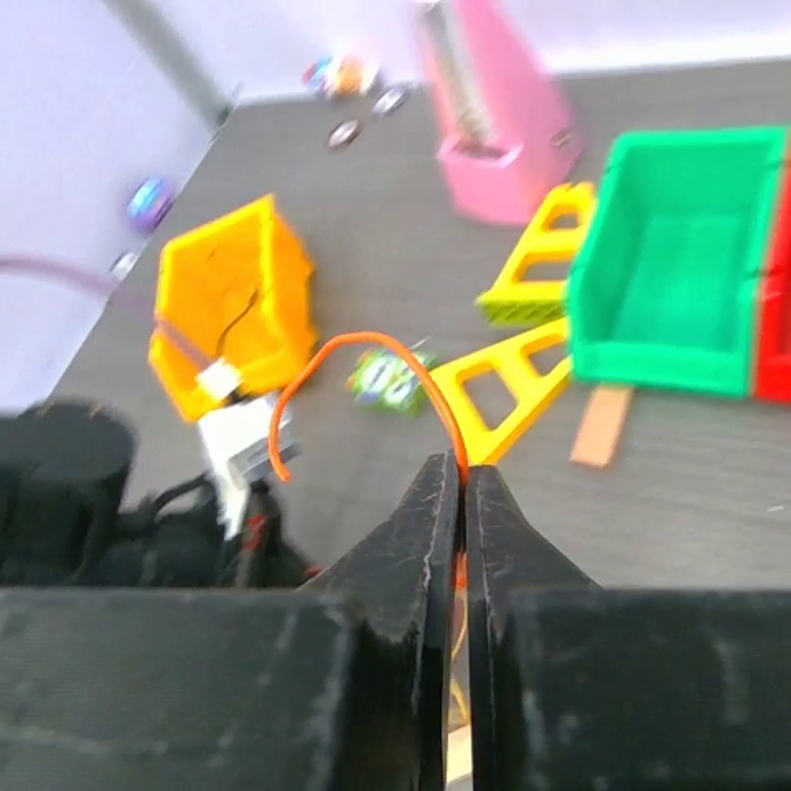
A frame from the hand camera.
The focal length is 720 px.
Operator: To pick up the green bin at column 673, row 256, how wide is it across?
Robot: roughly 4.6 in
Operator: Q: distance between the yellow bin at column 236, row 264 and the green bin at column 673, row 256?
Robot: roughly 15.8 in
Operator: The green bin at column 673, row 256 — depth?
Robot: roughly 21.4 in
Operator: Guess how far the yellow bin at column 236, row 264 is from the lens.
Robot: roughly 26.7 in
